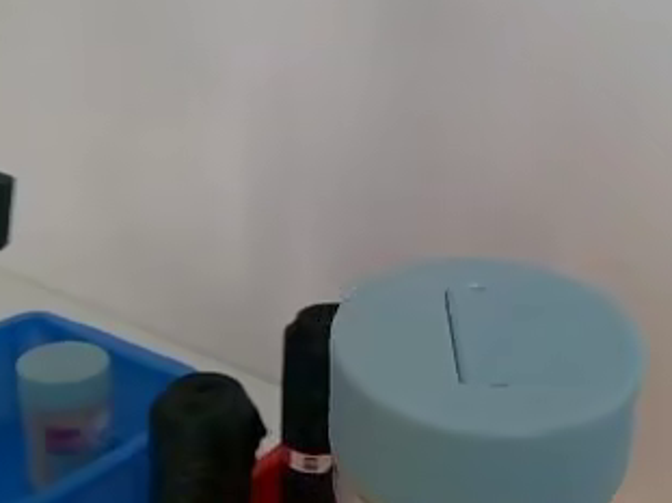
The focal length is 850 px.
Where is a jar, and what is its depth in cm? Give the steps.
Position in the image: (489, 374)
Edges: (338, 497), (612, 497)
Span in pixels = 612 − 338 = 274 px
Physical span ≈ 4.0 cm
Depth = focal length × physical span / span in pixels = 850 × 4.0 / 274 = 12.4 cm
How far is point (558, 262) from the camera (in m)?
0.511
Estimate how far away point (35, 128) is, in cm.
70.1
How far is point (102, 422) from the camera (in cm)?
49.4
